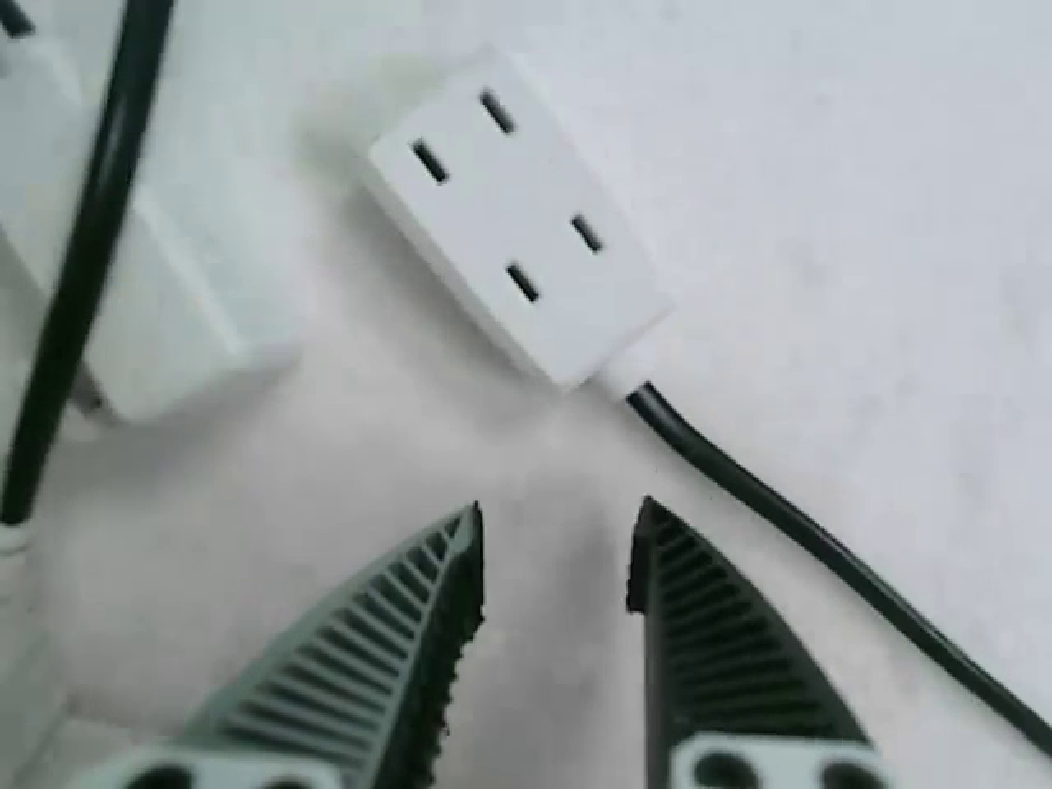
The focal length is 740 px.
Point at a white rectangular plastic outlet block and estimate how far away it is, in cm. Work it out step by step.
Location: (477, 173)
Opposite edges: (423, 103), (620, 349)
Span in the image = √((620 - 423)² + (349 - 103)²) = 315 px
True span ≈ 4.8 cm
Depth = focal length × true span / span in the image = 740 × 4.8 / 315 = 11.3 cm
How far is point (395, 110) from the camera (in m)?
0.131
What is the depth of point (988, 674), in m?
0.144
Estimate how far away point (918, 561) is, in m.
0.142
